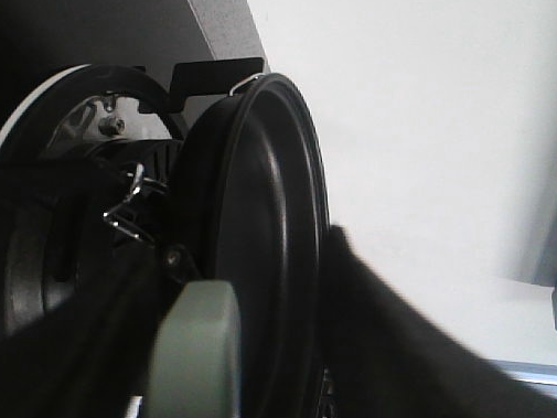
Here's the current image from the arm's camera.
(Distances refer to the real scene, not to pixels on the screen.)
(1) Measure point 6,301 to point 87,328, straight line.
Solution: about 11.5 centimeters
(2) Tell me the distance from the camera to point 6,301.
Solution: about 17.8 centimeters
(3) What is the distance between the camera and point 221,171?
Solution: about 16.7 centimeters
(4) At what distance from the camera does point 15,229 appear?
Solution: about 17.9 centimeters
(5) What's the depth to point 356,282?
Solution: about 10.1 centimeters
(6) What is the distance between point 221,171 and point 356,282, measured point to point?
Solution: about 7.8 centimeters
